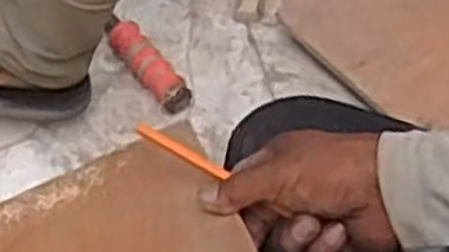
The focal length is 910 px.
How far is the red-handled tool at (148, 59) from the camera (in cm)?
88.3
